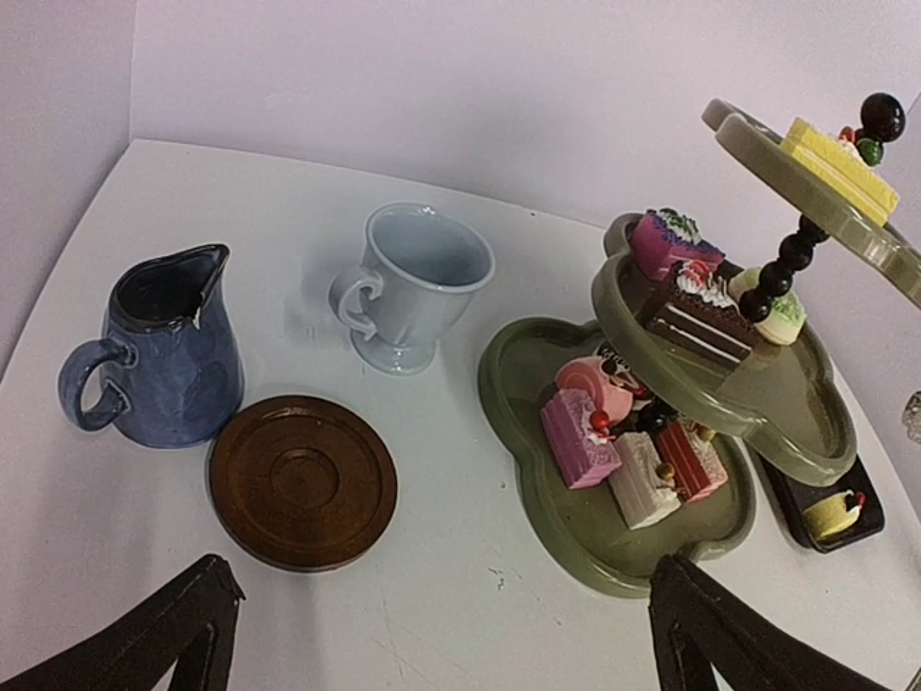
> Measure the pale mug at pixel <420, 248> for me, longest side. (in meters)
Looks like 0.116 meters.
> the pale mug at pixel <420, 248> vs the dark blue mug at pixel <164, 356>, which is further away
Looks like the pale mug.
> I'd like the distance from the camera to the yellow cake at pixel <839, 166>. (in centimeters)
Maybe 17.2 centimeters.
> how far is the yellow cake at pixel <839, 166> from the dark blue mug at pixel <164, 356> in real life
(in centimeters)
Looks like 34.4 centimeters.
